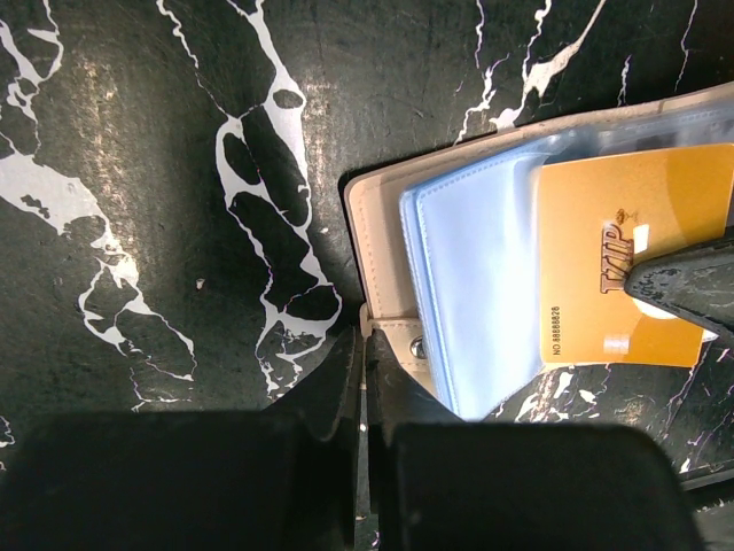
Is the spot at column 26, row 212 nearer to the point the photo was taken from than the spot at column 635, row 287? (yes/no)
yes

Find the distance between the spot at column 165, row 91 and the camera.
about 106 mm

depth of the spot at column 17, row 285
about 115 mm

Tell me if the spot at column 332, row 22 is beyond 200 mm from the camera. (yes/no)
no

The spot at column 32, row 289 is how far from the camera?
about 117 mm

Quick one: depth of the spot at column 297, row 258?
about 135 mm

